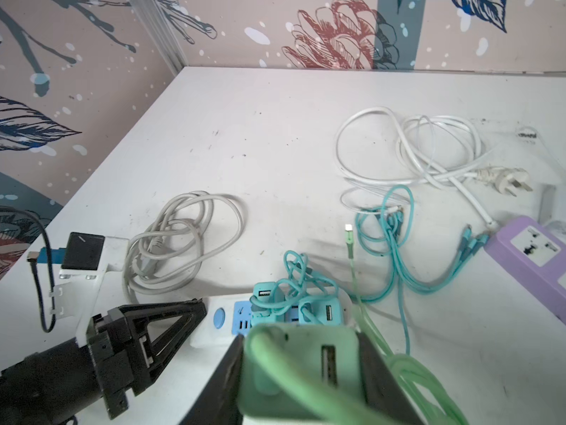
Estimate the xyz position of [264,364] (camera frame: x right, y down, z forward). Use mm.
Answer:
(-6, 43, 74)

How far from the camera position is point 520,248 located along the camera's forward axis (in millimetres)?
240

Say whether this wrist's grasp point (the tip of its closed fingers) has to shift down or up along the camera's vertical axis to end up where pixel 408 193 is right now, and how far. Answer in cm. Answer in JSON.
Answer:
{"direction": "up", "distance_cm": 7.4}

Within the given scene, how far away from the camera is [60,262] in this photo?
0.747 ft

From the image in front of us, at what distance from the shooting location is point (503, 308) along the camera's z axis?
0.800 ft

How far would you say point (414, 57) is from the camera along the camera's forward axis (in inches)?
18.75

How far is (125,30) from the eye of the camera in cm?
59.6

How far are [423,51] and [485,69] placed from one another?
123mm

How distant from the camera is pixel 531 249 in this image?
9.32 inches

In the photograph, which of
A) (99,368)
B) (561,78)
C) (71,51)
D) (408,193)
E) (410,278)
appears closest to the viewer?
(99,368)

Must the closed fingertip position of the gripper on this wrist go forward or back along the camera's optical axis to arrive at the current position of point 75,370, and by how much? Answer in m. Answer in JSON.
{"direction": "forward", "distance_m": 0.118}

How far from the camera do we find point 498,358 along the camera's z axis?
0.23m

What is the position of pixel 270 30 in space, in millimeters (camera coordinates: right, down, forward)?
(-27, -399, 556)

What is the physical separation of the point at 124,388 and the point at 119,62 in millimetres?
666

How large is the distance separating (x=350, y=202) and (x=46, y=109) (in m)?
0.61

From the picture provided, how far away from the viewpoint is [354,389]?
7.5 cm

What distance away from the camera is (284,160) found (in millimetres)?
424

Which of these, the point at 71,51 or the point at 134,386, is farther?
the point at 71,51

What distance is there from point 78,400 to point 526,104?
2.182ft

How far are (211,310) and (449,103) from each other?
48.8 cm

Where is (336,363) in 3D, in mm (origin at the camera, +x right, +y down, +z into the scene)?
(18, 47, 78)

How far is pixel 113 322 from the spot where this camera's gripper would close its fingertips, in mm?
209

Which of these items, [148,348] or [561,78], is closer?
[148,348]

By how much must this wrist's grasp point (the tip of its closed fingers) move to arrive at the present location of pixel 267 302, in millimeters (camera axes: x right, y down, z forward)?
(-21, 36, 148)

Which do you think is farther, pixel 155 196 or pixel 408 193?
pixel 155 196

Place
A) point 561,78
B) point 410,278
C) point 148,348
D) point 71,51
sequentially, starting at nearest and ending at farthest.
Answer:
point 148,348 → point 410,278 → point 561,78 → point 71,51

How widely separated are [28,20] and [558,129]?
90.5 centimetres
